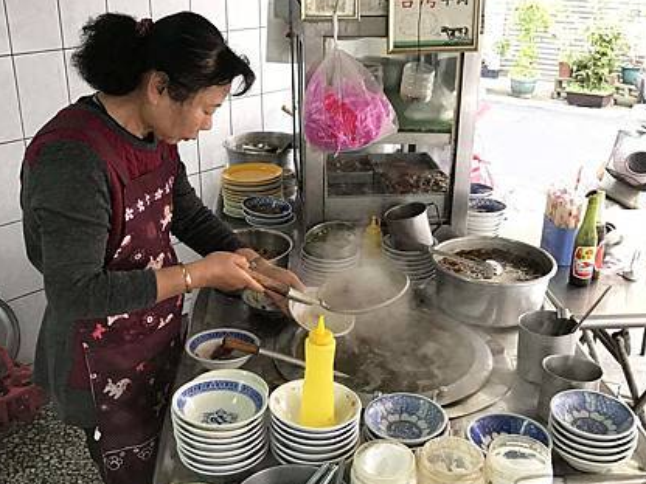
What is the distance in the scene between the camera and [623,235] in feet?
10.7

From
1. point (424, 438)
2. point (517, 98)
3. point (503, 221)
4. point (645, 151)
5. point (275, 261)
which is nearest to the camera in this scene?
point (424, 438)

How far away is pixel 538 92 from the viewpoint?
427 inches

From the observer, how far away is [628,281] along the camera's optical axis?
9.37ft

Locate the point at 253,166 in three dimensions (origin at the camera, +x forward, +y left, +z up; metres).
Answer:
(3.44, 0.32, 0.35)

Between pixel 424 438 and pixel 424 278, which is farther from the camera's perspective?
pixel 424 278

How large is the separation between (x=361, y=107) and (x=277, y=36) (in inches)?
55.5

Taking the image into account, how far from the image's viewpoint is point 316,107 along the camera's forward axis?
7.82 feet

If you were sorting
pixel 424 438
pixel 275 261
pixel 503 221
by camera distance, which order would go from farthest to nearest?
pixel 503 221
pixel 275 261
pixel 424 438

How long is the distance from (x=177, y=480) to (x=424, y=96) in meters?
1.62

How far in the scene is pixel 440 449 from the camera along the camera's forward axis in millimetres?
1609

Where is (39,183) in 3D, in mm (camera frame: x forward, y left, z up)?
(1812, 694, 142)

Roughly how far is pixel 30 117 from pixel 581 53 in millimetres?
8344

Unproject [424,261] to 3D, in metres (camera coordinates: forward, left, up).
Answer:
(2.60, -0.36, -0.07)

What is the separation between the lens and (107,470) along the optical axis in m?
2.20

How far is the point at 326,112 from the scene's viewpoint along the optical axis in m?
2.37

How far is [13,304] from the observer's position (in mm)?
3916

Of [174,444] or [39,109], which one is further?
[39,109]

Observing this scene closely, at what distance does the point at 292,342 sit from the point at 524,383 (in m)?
0.69

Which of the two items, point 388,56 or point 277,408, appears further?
point 388,56

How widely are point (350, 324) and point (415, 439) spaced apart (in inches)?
22.7

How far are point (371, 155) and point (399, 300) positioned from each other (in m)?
0.76

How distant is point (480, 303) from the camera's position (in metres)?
2.33
